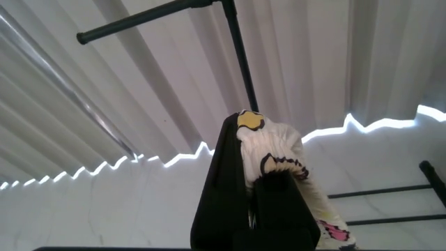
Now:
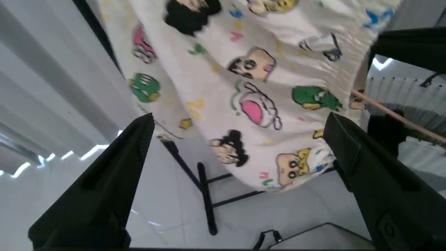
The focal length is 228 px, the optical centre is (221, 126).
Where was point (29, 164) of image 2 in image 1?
[126, 158]
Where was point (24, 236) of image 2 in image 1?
[118, 219]
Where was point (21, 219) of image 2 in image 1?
[116, 204]
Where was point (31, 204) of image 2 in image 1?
[125, 193]
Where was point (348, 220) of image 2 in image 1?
out of view
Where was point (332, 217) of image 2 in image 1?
out of view
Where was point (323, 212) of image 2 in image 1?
out of view
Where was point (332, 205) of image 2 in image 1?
out of view
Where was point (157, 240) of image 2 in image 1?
out of view
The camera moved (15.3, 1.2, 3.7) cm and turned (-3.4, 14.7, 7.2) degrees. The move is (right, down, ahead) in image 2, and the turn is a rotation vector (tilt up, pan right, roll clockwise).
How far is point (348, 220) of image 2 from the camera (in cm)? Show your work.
Same point in image 1: out of view, so can't triangulate
Depth by eye: about 105.6 cm
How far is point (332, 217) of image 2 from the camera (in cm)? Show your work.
Same point in image 1: out of view, so can't triangulate
Depth by eye: about 107.2 cm
